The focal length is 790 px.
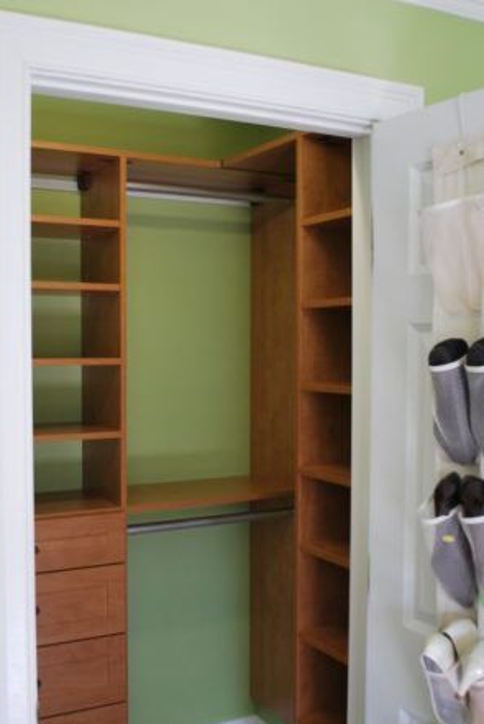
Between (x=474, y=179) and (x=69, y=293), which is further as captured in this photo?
(x=69, y=293)

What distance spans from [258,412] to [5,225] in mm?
1892

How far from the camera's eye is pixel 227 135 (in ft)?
10.4

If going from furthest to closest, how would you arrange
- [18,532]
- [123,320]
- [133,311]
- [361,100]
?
[133,311] > [123,320] > [361,100] > [18,532]

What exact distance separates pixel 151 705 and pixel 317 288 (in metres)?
1.76

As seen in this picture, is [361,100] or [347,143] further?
[347,143]

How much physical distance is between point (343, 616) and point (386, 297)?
4.23ft

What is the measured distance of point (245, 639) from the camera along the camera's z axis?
3.23m

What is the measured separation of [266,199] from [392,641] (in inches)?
70.2

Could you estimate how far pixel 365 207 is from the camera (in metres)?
1.95

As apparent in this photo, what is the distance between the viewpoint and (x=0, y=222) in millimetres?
1412

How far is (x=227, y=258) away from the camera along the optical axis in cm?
317

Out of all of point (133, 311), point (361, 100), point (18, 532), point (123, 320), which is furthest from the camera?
point (133, 311)

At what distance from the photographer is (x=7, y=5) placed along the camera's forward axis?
1.42m

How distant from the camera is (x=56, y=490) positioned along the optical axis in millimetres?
2809

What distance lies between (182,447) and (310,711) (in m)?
1.08

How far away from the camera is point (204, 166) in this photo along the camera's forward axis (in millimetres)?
2698

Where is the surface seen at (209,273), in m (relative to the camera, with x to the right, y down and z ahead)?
(-0.13, -0.35, 3.13)

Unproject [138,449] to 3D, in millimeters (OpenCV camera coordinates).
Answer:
(-398, 335, 3007)

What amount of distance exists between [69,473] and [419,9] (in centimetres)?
187

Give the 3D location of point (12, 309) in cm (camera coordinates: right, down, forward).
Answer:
(-42, -10, 142)

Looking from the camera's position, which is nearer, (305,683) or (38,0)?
(38,0)

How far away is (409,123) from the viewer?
1699 millimetres
